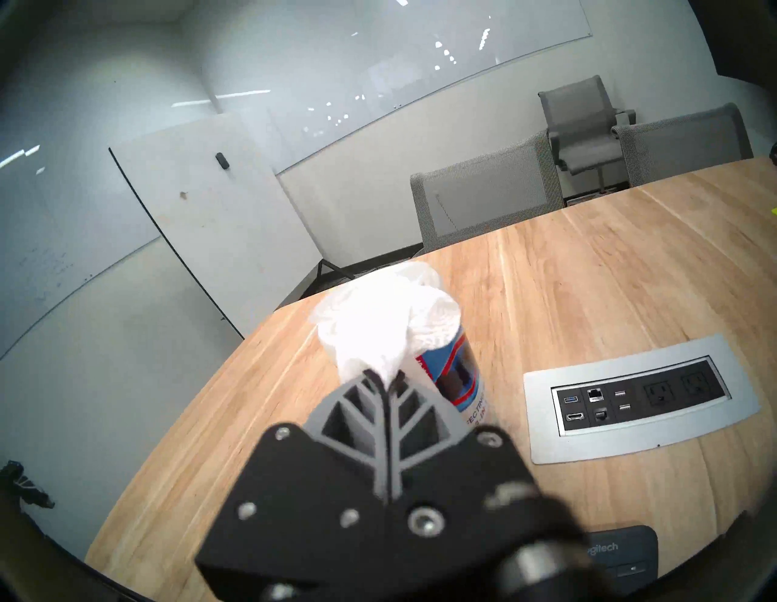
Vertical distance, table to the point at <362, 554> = 25.9 centimetres
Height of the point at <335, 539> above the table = 26.0 centimetres
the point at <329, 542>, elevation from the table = 26.0 centimetres
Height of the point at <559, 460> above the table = 0.0 centimetres
